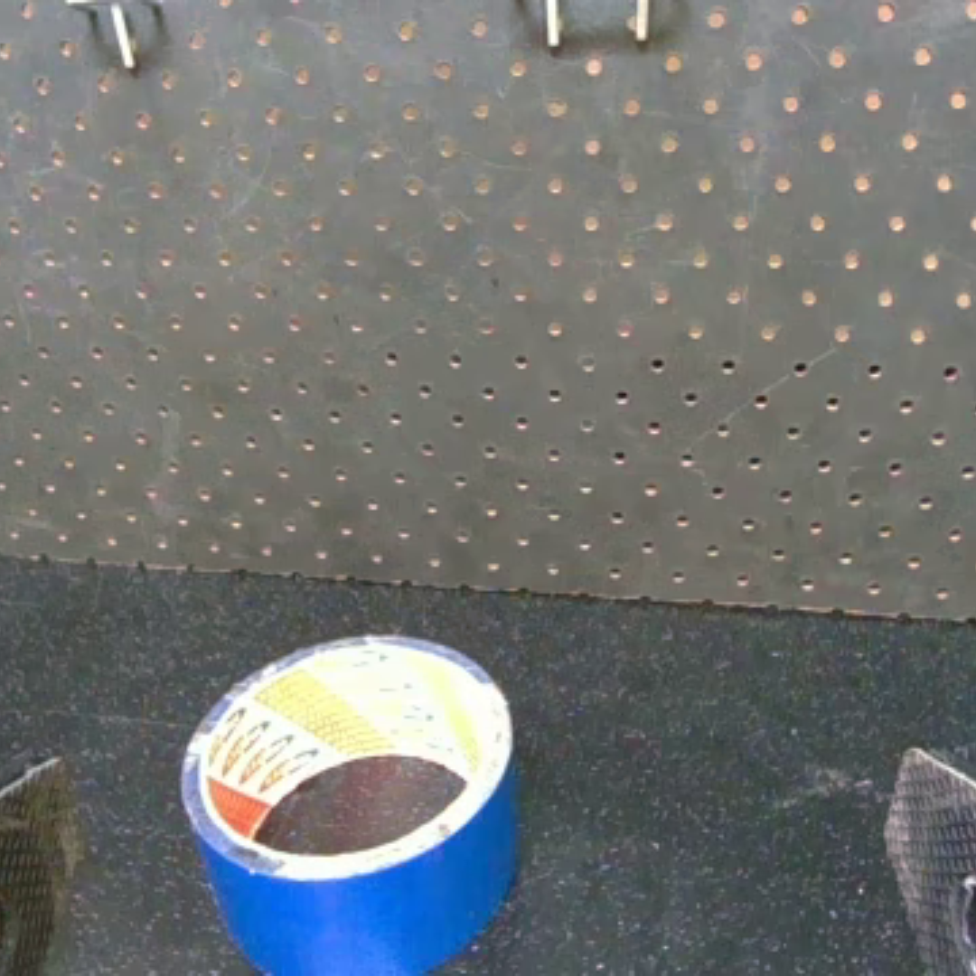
### State whether the tape roll near (x=345, y=771) appears left or right of the gripper.
a: right
b: left
b

### How far ahead of the fingertips is the tape roll near (x=345, y=771), measured along the gripper's pointing direction?
a: 2.7 in
b: 5.8 in
c: 12.6 in
d: 1.2 in
b

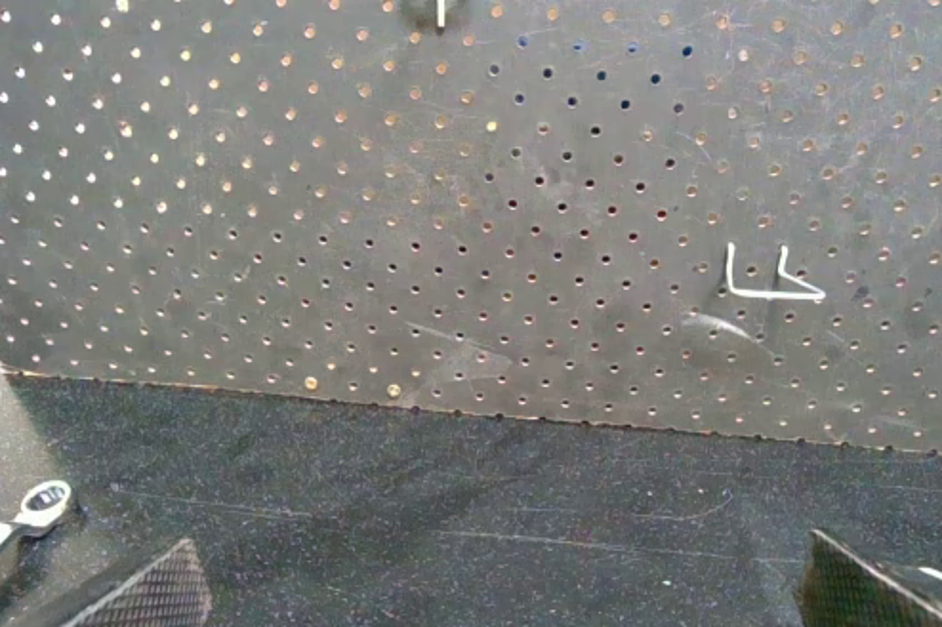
### State whether the wrench near (x=48, y=502) appears left or right of the gripper.
a: right
b: left
b

### How far ahead of the fingertips is the pegboard near (x=311, y=199), measured along the gripper's pointing direction?
a: 10.1 in
b: 3.0 in
c: 5.5 in
a

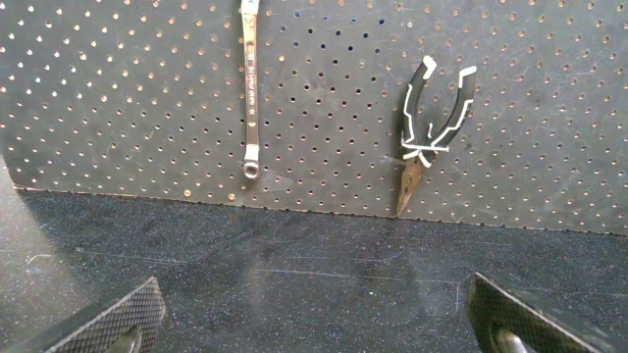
### State whether the pegboard near (x=123, y=75) appears left or right of the gripper.
a: right
b: left
b

### How far ahead of the fingertips is the pegboard near (x=123, y=75), measured along the gripper's pointing direction?
a: 19.2 in
b: 9.7 in
c: 4.9 in
d: 2.5 in
b

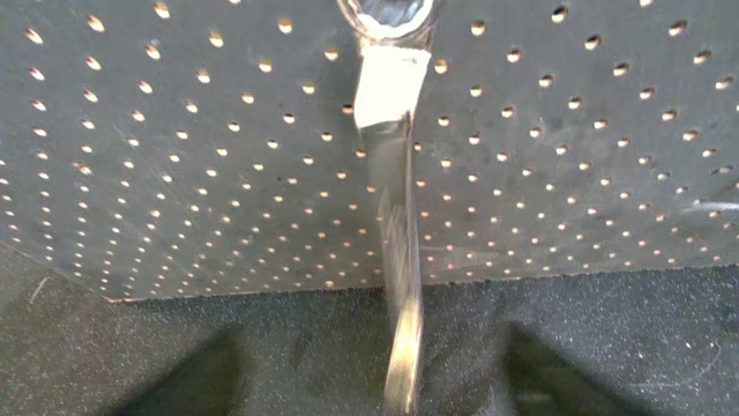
### State whether the pegboard near (x=186, y=191) appears left or right of the gripper.
a: right
b: left
b

### How far ahead of the fingertips is the pegboard near (x=186, y=191), measured along the gripper's pointing direction?
a: 4.3 in
b: 8.3 in
c: 2.2 in
a

